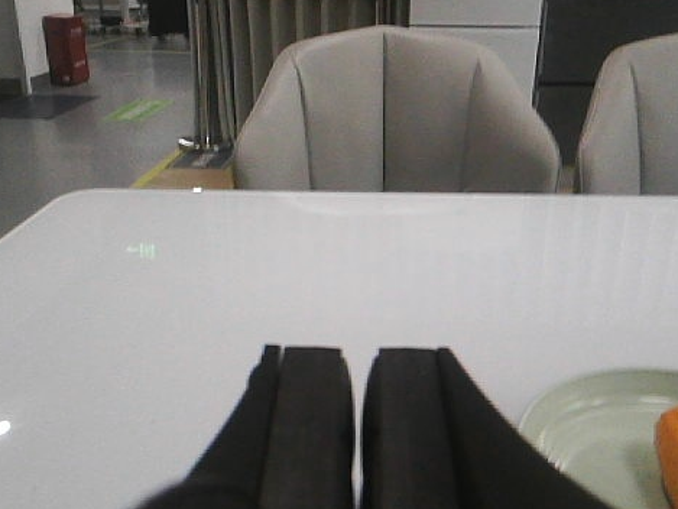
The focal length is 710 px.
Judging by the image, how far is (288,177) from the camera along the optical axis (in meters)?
1.096

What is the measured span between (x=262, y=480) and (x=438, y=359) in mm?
37

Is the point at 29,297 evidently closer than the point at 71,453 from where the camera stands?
No

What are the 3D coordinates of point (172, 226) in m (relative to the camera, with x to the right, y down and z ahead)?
(-0.178, -0.030, 0.766)

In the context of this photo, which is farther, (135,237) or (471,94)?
(471,94)

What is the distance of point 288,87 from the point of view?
1.100 m

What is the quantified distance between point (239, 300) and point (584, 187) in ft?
2.157

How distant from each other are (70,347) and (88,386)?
0.200 feet

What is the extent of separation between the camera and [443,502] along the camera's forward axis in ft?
0.266

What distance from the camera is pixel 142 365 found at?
20.36 inches

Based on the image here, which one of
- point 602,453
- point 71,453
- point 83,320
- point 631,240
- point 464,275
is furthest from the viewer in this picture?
point 631,240

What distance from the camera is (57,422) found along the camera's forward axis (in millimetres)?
456

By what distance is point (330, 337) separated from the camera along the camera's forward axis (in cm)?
55.2

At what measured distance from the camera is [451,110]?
112.3 cm

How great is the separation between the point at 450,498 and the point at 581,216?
30.31 inches

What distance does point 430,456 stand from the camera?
0.088 metres

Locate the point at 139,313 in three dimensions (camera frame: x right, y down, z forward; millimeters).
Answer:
(-164, 48, 592)

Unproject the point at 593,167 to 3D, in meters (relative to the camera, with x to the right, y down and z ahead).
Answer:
(0.385, -0.132, 1.061)

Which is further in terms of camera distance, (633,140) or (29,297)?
(633,140)

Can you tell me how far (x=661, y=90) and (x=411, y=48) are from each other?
40.8 cm

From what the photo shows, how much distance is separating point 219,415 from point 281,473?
1.280 feet

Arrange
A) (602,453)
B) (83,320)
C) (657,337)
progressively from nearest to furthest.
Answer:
(602,453), (657,337), (83,320)

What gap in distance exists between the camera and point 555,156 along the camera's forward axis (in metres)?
1.050
